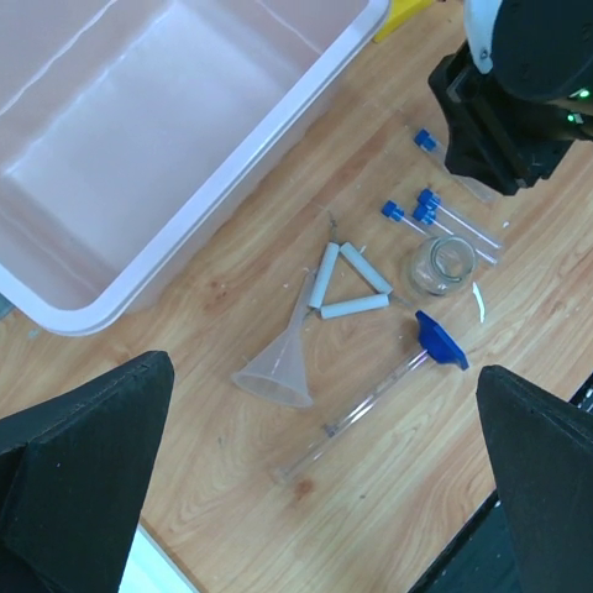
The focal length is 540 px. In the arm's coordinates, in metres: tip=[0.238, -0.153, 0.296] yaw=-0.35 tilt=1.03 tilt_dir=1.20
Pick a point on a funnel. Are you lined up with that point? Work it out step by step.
Funnel: at (273, 377)
Spot straight below the gripper: (309, 380)
Offset right in the image ≈ -0.027 m
Offset up in the image ≈ 0.001 m
Image right, in the arm's axes = (cos(yaw), sin(yaw)) = (cos(-0.35), sin(-0.35)) = (0.939, -0.343)
Image up, in the arm's axes = (-sin(yaw), cos(yaw)) = (0.343, 0.939)
Move = offset right * image right + offset up * image up = -0.027 * (0.939, -0.343) + 0.001 * (0.343, 0.939) = (-0.025, 0.010) m
New position = tip + move = (0.238, -0.153) + (-0.025, 0.010) = (0.213, -0.143) m
Distance to move = sqrt((-0.025)^2 + 0.010^2) = 0.027 m
Lined up (within 0.02 m)? 0.027 >= 0.02, so no
